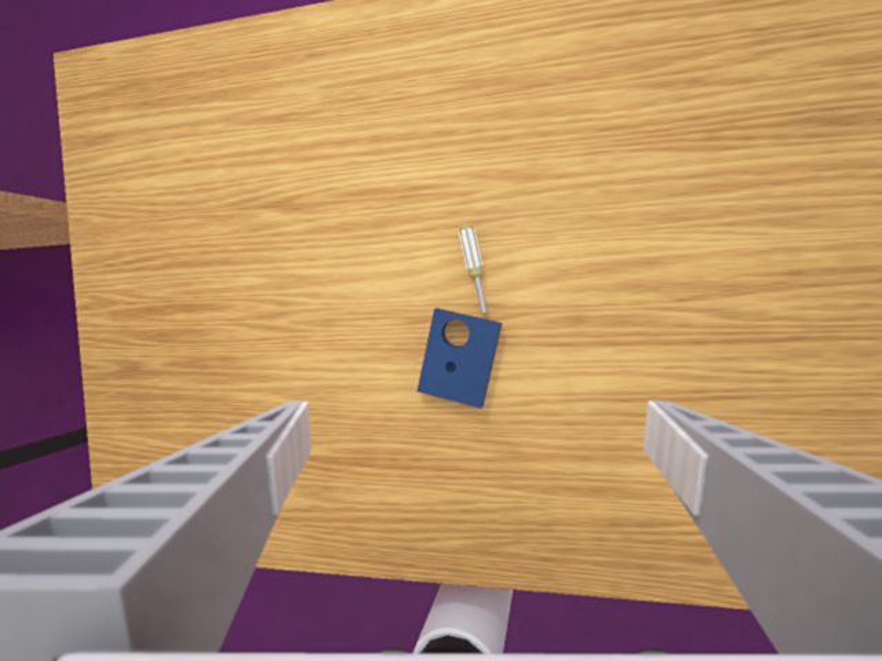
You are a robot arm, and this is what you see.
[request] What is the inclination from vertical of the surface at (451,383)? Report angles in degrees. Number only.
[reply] 90
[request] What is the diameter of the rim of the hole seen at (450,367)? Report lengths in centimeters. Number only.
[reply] 1.1
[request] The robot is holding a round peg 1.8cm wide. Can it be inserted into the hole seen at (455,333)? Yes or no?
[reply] yes
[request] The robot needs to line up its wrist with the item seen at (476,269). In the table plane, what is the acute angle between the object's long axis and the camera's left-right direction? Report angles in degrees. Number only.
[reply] 77
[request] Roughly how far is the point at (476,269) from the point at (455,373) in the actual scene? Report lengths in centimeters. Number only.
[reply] 10.4
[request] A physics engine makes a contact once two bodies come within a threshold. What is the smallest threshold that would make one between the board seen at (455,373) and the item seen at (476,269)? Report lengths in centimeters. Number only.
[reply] 0.5
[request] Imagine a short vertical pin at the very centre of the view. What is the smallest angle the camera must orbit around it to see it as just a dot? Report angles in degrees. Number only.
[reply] 14
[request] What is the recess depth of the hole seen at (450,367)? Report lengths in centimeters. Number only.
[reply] 0.8
